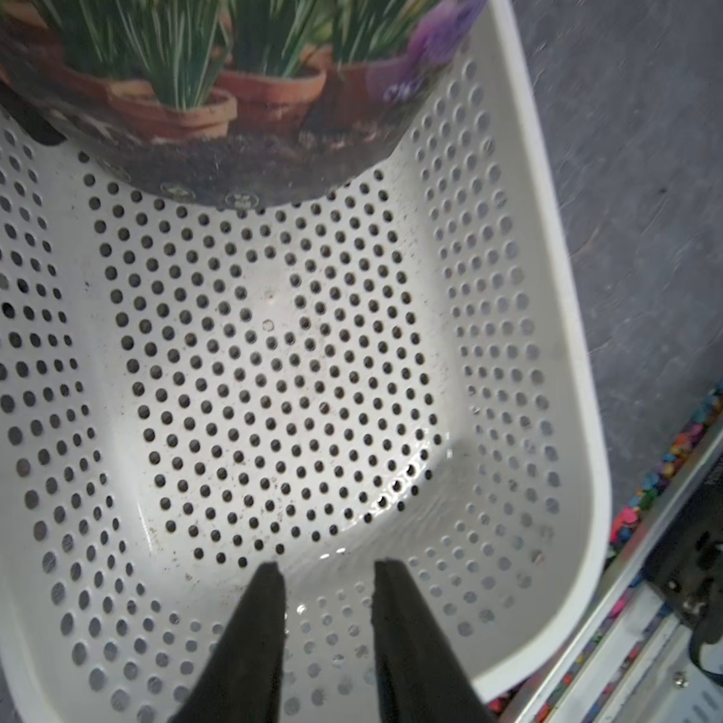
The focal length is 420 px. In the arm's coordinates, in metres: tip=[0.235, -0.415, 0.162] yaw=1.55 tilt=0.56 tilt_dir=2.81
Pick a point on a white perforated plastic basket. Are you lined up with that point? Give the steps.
White perforated plastic basket: pixel (304, 387)
Going straight down, the gripper lands at: (276, 459)
Offset right in the image ≈ 0.015 m
Offset up in the image ≈ 0.038 m
Image right, in the arm's axes = (cos(yaw), sin(yaw)) = (cos(1.55), sin(1.55)) = (0.021, 1.000)
Image up, in the arm's axes = (-sin(yaw), cos(yaw)) = (-1.000, 0.021)
Move = offset right × image right + offset up × image up = 0.015 × (0.021, 1.000) + 0.038 × (-1.000, 0.021) = (-0.038, 0.016) m
Goal = tip + move = (0.235, -0.415) + (-0.038, 0.016) = (0.197, -0.399) m
Length of the move = √((-0.038)² + 0.016²) = 0.041 m
Lined up (within 0.02 m)? 0.041 ≥ 0.02, so no
